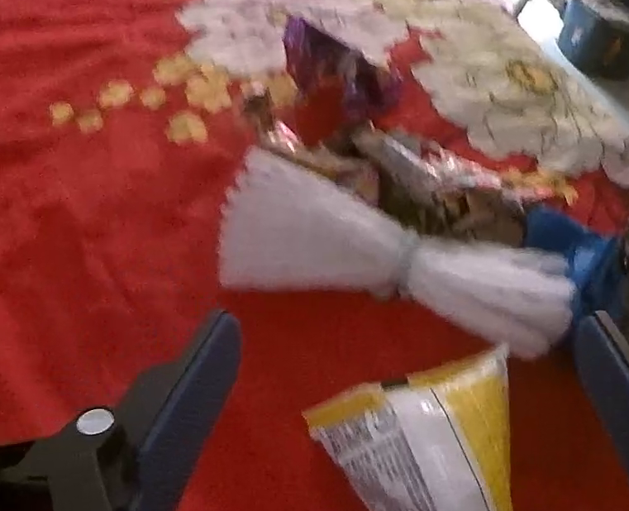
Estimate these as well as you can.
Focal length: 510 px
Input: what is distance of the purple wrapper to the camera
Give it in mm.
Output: 267 millimeters
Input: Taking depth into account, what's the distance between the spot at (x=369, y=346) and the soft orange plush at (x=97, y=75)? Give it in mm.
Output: not in this picture
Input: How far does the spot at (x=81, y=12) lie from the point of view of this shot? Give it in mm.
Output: 317 millimeters
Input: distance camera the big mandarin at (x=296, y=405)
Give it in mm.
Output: big mandarin not found
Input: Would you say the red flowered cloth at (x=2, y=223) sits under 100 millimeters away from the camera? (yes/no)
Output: no
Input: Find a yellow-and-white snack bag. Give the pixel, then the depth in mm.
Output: (x=440, y=471), 136 millimeters
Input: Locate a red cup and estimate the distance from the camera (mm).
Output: can't see any red cup
